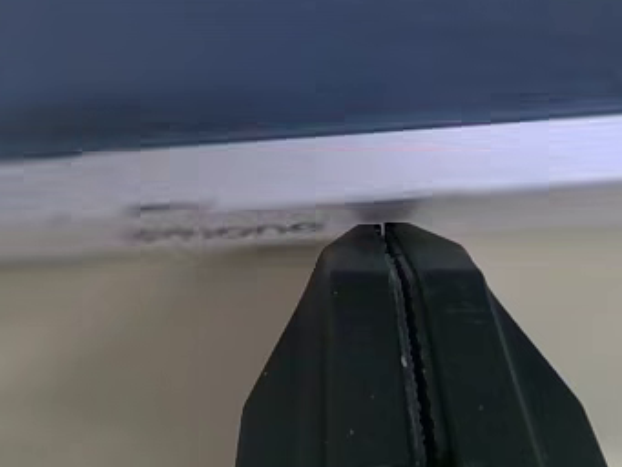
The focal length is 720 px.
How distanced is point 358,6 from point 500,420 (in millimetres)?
52

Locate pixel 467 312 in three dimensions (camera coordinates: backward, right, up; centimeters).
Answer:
(-7.2, 1.6, -0.8)

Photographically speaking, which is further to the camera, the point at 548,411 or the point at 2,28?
the point at 2,28

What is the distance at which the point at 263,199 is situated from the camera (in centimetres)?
8.4

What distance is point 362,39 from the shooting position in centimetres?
8.7

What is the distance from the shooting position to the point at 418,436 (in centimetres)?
6.2

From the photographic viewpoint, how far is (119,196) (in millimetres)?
85

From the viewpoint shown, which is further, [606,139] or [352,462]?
[606,139]

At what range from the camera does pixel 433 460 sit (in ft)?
0.20

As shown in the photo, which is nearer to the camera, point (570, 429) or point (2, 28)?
point (570, 429)

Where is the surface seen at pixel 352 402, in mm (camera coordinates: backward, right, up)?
(-64, 4, -15)

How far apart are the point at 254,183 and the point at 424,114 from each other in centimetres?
2.2

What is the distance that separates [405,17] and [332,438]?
52 mm

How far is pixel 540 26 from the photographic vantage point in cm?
8.6

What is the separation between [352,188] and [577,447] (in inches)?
1.45

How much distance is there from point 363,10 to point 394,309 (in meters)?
0.04

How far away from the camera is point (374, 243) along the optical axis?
0.261ft

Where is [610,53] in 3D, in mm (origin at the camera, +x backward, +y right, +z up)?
(-85, 36, 22)

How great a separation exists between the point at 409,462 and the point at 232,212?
1.46 inches

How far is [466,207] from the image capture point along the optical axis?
0.09m

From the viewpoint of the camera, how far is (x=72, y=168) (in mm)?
85
